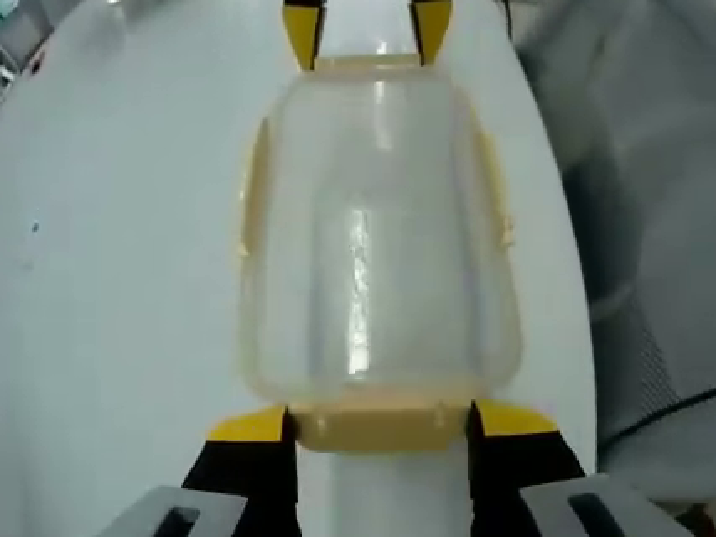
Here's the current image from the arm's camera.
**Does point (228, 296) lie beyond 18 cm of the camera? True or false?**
True

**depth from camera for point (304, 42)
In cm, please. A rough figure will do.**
17 cm

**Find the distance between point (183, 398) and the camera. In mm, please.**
234 mm

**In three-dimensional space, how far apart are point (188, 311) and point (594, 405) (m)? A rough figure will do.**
0.31 m

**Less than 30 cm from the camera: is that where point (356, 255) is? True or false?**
True

